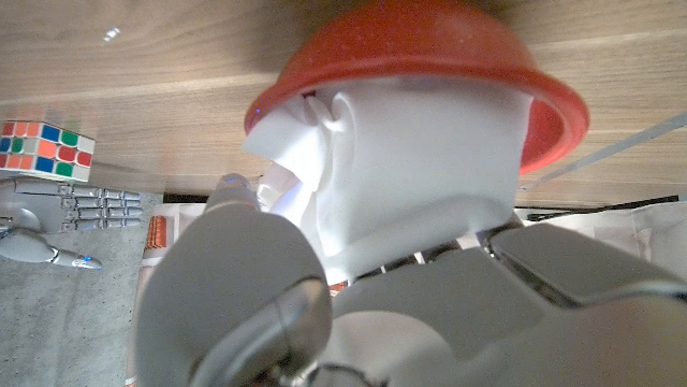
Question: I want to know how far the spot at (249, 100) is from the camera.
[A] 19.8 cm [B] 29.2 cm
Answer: [A]

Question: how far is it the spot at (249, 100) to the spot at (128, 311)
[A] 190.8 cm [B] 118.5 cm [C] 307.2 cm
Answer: [B]

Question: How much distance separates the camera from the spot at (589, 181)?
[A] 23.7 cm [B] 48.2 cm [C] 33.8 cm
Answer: [C]

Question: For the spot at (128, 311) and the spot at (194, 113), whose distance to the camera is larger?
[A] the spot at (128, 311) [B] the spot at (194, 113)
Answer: [A]

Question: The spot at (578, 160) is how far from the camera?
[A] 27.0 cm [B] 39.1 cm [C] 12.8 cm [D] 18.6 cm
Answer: [A]

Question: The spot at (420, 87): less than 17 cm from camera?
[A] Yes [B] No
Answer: [A]

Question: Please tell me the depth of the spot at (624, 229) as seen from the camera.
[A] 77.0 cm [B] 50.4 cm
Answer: [B]

